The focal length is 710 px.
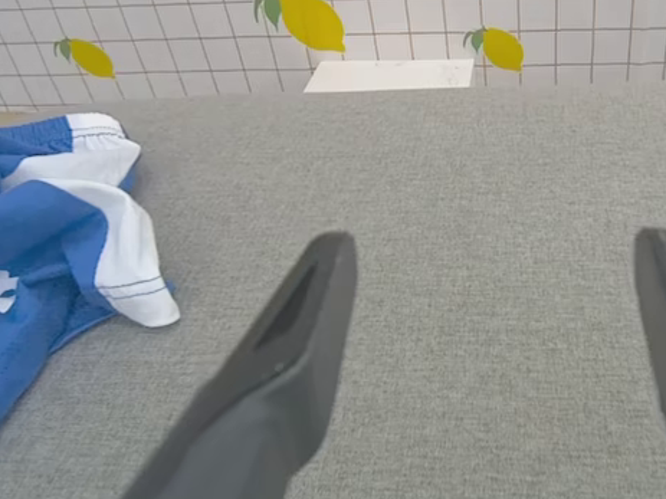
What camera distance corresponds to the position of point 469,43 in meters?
0.902

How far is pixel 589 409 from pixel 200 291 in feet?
0.556

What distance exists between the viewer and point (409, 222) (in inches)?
12.67

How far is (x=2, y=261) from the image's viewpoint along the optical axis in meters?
0.293

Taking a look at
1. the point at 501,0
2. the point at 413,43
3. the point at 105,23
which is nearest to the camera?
the point at 501,0

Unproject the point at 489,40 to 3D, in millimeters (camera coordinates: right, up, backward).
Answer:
(204, 279, -893)

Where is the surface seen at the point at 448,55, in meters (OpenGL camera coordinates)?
(0.152, 0.265, -0.921)

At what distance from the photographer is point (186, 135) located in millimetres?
435

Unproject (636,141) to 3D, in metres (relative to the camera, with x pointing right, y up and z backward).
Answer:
(0.158, 0.057, -0.344)

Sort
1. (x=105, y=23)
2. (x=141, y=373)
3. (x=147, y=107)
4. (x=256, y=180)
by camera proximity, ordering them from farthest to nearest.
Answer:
(x=105, y=23) → (x=147, y=107) → (x=256, y=180) → (x=141, y=373)

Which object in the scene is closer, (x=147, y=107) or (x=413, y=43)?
(x=147, y=107)

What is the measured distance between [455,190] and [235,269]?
4.27 inches

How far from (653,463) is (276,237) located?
190 mm

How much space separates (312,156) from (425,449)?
0.199m

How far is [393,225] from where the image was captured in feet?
1.057

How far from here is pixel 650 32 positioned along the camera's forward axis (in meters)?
0.829

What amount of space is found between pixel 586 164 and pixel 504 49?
612 millimetres

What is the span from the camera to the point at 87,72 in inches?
42.32

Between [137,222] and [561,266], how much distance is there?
0.564 feet

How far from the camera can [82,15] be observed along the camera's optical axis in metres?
1.011

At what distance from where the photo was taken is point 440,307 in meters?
0.278

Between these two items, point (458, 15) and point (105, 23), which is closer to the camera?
point (458, 15)

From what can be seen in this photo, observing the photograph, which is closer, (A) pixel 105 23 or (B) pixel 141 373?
(B) pixel 141 373
